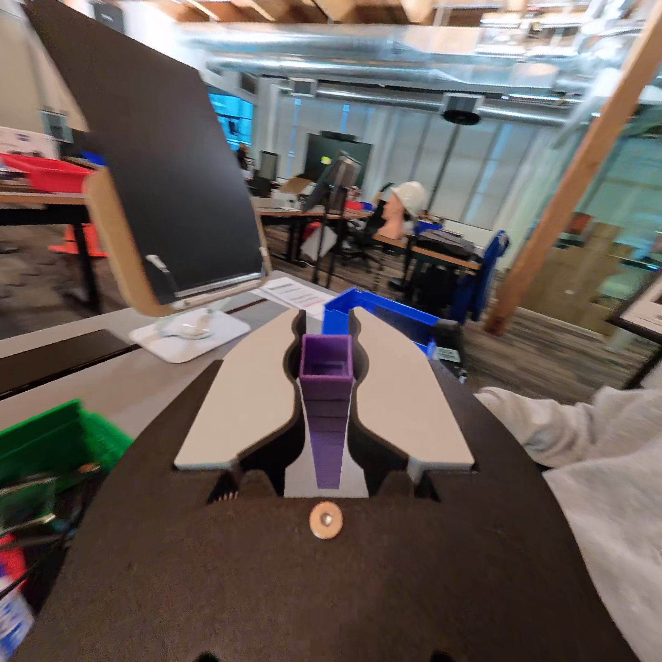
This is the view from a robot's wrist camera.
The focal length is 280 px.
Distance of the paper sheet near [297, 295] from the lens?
Roughly 99.0 cm.
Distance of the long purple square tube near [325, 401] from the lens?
Roughly 12.2 cm.
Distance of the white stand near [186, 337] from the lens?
Roughly 63.4 cm.
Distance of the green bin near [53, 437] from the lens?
Roughly 31.6 cm.
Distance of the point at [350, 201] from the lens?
Roughly 469.3 cm.
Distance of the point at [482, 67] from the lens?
Roughly 400.6 cm.
